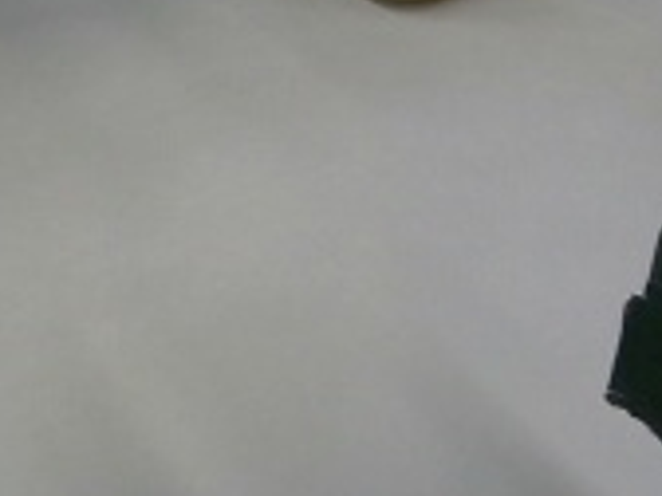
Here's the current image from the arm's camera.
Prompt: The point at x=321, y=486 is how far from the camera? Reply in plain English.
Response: Roughly 18.9 cm from the viewpoint.

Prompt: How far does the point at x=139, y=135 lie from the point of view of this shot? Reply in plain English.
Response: The camera is 26.8 cm from the point at x=139, y=135.

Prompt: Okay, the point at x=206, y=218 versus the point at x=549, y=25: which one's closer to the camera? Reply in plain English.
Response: Looks like the point at x=206, y=218.

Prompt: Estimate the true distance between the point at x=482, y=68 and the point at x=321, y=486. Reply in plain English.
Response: Straight line: 17.2 cm.

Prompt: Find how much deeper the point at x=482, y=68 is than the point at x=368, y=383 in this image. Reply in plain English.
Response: 9.8 cm more distance.

